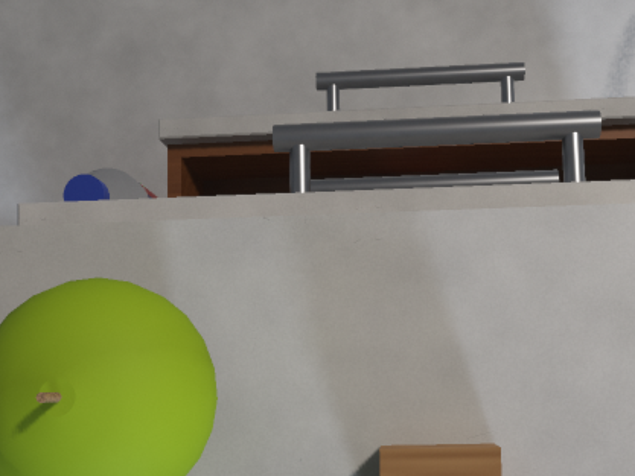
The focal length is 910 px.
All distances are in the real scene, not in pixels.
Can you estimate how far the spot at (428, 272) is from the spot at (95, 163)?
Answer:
roughly 58.9 cm
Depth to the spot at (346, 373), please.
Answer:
roughly 28.7 cm
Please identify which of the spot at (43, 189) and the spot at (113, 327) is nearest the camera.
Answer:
the spot at (113, 327)
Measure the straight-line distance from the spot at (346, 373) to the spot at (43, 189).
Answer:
roughly 60.2 cm
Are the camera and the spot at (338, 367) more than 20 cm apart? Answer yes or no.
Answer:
yes
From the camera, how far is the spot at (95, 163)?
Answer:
roughly 82.4 cm
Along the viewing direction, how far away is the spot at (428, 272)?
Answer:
roughly 29.0 cm
